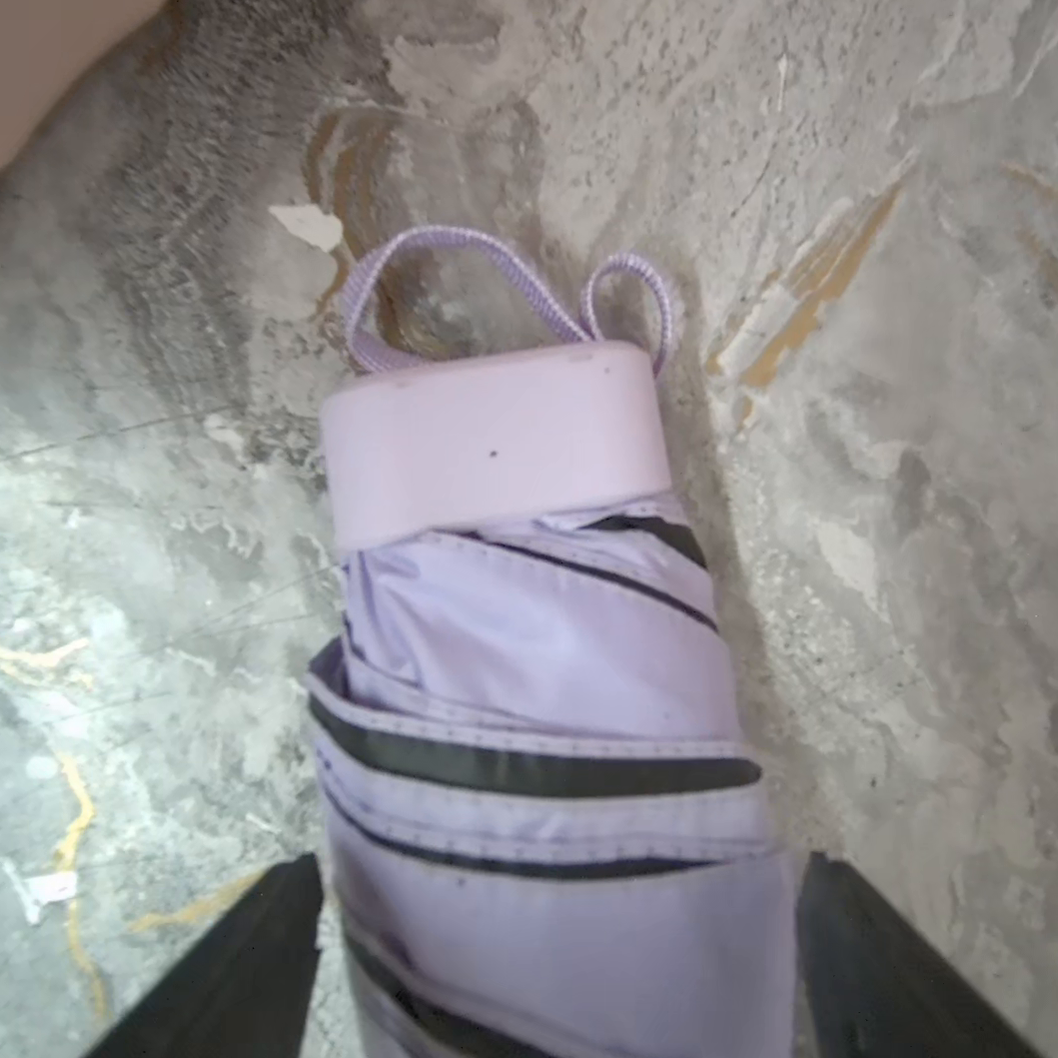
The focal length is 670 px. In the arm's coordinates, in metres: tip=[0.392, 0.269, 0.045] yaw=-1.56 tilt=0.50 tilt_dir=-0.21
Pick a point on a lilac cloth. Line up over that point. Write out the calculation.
Lilac cloth: at (538, 714)
Spot straight below the gripper: (550, 808)
Offset right in the image ≈ -0.005 m
Offset up in the image ≈ 0.024 m
Image right, in the arm's axes = (cos(yaw), sin(yaw)) = (cos(-1.56), sin(-1.56)) = (0.011, -1.000)
Image up, in the arm's axes = (-sin(yaw), cos(yaw)) = (1.000, 0.011)
Move = offset right * image right + offset up * image up = -0.005 * (0.011, -1.000) + 0.024 * (1.000, 0.011) = (0.024, 0.005) m
Target = tip + move = (0.392, 0.269) + (0.024, 0.005) = (0.416, 0.274) m
Length of the move = sqrt(0.024^2 + 0.005^2) = 0.025 m
Lined up already (within 0.02 m)? 0.025 >= 0.02, so no
